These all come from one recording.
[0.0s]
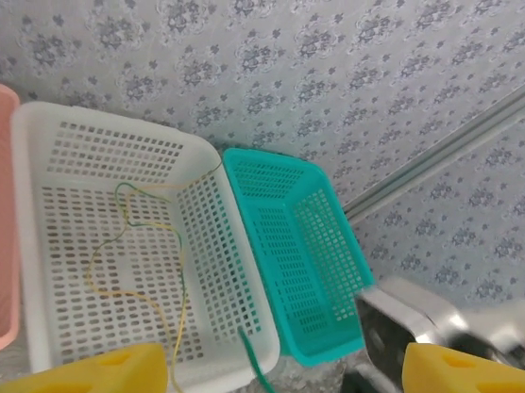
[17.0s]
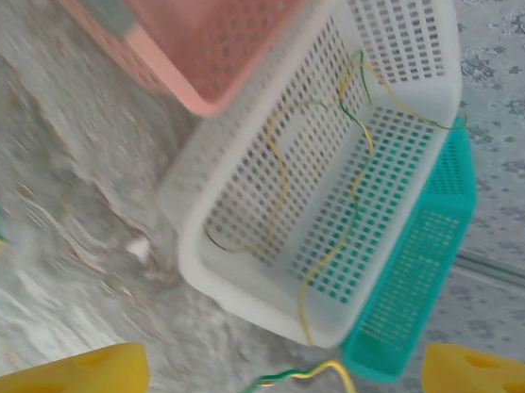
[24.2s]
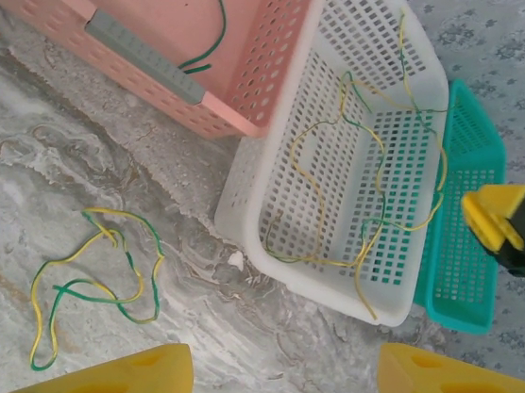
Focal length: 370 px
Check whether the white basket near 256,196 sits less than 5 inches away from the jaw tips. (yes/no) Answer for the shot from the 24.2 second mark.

No.

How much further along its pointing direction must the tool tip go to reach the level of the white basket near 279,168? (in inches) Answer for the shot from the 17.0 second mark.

12.2

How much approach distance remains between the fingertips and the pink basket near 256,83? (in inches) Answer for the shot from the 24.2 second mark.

11.7

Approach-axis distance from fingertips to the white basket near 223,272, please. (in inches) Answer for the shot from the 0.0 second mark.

14.6

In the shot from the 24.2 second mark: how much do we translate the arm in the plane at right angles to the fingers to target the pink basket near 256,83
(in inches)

1.0 left, then 1.7 up

